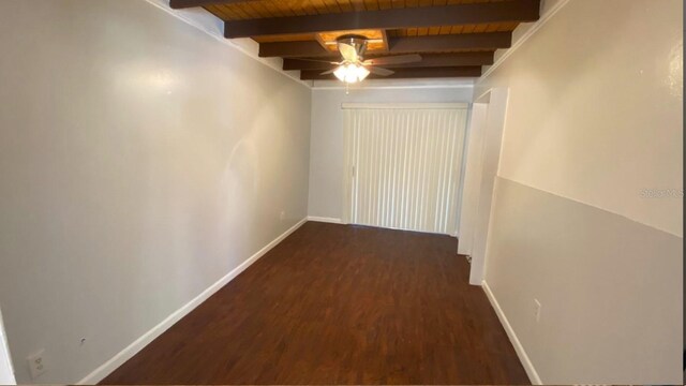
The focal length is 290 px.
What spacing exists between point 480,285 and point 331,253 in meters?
1.75

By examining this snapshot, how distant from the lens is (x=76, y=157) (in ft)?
4.93

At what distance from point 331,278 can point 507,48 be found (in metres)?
2.75

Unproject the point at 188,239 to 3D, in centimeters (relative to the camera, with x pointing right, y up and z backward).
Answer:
(-125, -37, -236)

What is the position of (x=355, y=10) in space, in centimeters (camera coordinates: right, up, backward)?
(9, 137, -220)

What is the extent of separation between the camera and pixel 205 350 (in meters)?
2.01

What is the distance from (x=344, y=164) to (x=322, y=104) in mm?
1048

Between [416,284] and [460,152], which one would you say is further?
[460,152]

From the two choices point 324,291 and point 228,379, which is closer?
point 228,379

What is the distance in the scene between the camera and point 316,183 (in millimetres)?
5098

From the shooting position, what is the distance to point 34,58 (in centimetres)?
130

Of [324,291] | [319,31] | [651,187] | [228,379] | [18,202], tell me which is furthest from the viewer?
[324,291]

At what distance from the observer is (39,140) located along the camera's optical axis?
4.40ft

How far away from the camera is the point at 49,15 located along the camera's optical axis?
53.0 inches

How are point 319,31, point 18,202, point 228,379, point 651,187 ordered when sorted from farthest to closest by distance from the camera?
point 319,31
point 228,379
point 18,202
point 651,187

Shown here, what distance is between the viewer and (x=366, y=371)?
187 cm

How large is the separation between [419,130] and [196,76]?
10.4 feet

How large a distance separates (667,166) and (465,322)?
73.5 inches

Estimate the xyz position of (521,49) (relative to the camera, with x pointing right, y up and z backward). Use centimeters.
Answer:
(142, 114, -233)

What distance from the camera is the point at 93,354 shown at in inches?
66.9

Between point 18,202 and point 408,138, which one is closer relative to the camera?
point 18,202

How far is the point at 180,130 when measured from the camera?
2.16 m

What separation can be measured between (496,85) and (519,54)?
1.98 feet
